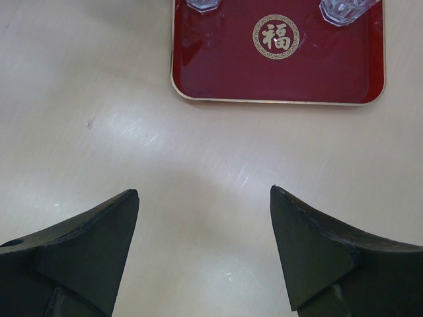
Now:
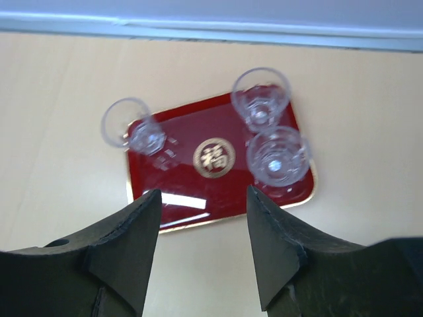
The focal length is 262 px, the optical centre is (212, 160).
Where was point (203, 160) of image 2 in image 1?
[264, 36]
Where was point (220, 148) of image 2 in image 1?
[284, 29]
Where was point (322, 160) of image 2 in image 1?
[388, 68]
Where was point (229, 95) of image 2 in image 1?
out of view
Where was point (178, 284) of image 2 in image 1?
[210, 163]
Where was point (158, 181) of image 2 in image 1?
[205, 47]
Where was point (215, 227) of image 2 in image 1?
[263, 112]
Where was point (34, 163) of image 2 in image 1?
out of view
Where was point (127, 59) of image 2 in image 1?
out of view
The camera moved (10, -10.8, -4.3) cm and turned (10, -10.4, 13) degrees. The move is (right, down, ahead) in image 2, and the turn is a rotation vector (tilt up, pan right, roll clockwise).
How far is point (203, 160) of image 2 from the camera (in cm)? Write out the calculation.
In image 1: (264, 36)
Lens distortion: small
Without the rotation = (264, 36) rotated by (-10, 10.4, -13) degrees = (286, 71)
Disparity in y = 71 - 160 = -89 px
Pixels from centre = 71 - 160 = -89 px
Depth = (focal length * move down - pixels from centre * move ahead) / disparity = (262 * (-10.8) - (-89) * (-4.3)) / (-89) = (-2829.6 - 382.7) / (-89) = -3212.3 / (-89) = 36.1 cm
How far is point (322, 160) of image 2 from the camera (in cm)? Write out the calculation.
In image 1: (388, 68)
Lens distortion: small
Without the rotation = (388, 68) rotated by (-10, 10.4, -13) degrees = (429, 62)
Disparity in x = 429 - 322 = 107 px
Pixels from centre = 429 - 212 = 217 px
Depth = (focal length * move right - pixels from centre * move ahead) / disparity = (262 * 10 - 217 * (-4.3)) / 107 = (2620 - (-933.1)) / 107 = 3553.1 / 107 = 33.2 cm
